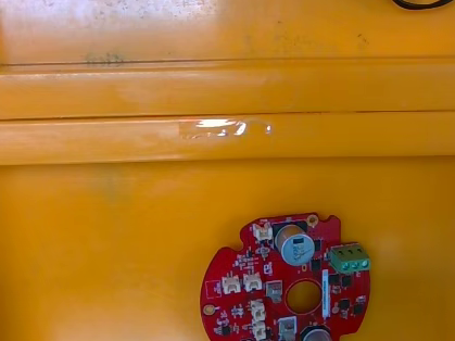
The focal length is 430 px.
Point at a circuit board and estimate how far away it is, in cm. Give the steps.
Pixel: (247, 300)
Edge pixels: (201, 305), (370, 287)
Apparent size = sqrt((370 - 201)**2 + (305 - 287)**2) = 170 px
Physical size ~ 9.1 cm
Depth = focal length * physical size / apparent size = 430 * 9.1 / 170 = 23.0 cm
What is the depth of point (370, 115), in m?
0.14
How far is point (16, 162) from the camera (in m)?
0.15
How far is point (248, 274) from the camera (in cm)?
21.6
